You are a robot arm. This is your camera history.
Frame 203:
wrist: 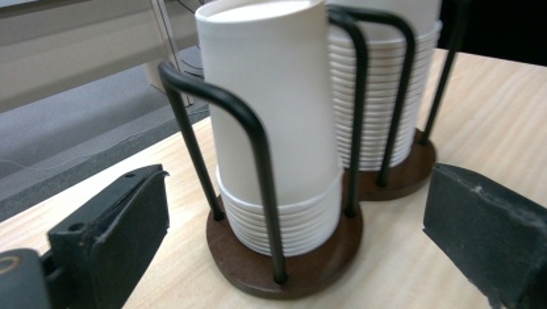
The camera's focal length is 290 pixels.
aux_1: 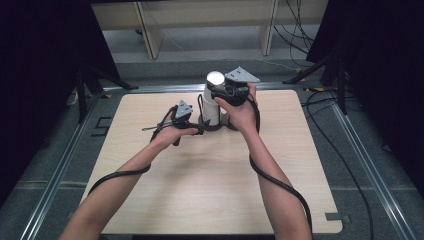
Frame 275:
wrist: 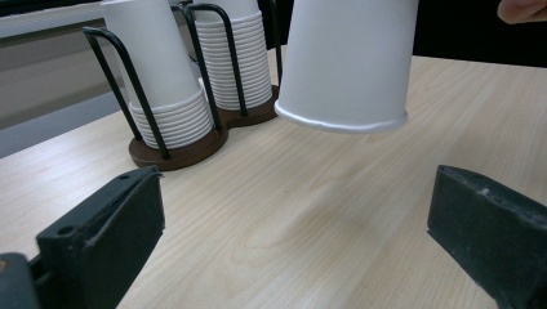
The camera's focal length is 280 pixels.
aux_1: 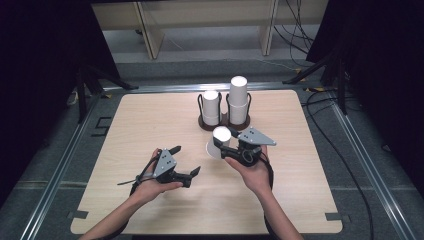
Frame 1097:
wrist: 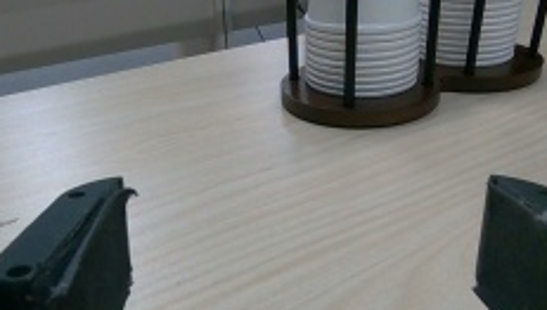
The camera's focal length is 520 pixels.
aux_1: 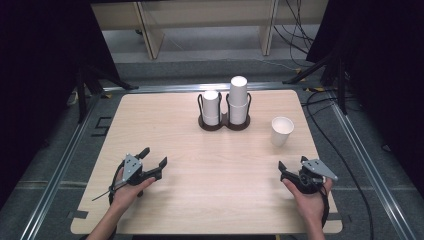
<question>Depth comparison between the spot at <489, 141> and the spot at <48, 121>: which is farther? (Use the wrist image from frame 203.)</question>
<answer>The spot at <48, 121>.</answer>
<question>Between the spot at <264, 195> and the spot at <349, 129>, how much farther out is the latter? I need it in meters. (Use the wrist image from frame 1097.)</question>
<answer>The spot at <349, 129> is 0.064 m farther back.</answer>
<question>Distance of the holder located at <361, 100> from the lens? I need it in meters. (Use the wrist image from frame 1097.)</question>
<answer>It's roughly 0.321 m from the lens.</answer>
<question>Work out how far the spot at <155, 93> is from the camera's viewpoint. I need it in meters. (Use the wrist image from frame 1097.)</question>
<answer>Close to 0.387 m.</answer>
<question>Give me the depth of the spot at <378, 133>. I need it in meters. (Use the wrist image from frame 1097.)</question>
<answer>It's roughly 0.308 m from the lens.</answer>
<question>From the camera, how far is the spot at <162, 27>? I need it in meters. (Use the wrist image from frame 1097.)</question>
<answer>Roughly 1.723 m from the viewpoint.</answer>
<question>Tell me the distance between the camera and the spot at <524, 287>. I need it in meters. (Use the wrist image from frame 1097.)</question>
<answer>0.087 m or so.</answer>
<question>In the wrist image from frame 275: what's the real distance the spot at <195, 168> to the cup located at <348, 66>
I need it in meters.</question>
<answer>Looks like 0.186 m.</answer>
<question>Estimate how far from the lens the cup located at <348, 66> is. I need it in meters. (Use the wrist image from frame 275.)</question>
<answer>I'd estimate 0.130 m.</answer>
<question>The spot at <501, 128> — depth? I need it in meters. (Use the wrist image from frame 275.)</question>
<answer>About 0.265 m.</answer>
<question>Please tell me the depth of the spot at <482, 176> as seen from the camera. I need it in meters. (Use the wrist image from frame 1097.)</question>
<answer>About 0.258 m from the camera.</answer>
